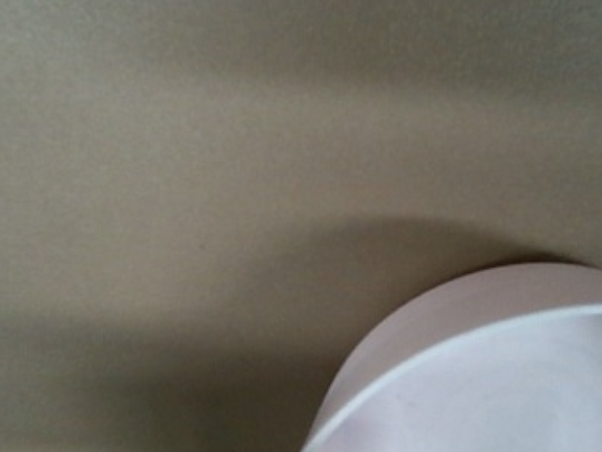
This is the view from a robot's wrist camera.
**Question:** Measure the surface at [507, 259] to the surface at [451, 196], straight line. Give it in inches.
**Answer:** 0.8 in

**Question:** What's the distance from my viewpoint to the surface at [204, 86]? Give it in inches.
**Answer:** 6.1 in

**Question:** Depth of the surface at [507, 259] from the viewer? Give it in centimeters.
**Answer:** 16.7 cm

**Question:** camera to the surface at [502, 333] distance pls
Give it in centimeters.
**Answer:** 17.0 cm

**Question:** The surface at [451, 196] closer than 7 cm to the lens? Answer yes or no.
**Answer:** no

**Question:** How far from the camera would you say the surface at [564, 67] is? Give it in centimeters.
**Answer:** 15.2 cm

